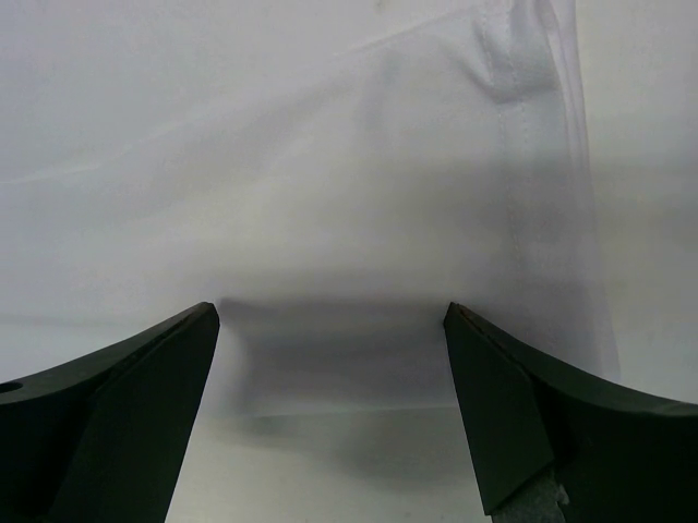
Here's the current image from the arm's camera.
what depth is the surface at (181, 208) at 15.8 centimeters.
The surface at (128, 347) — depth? 10.0 centimeters.
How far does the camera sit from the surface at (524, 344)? 10.5 centimeters.
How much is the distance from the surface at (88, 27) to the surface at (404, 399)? 17.4 centimeters.
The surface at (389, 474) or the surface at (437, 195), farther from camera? The surface at (389, 474).
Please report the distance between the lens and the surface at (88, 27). 14.7 centimeters.
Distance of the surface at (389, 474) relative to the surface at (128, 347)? 11.6 centimeters.
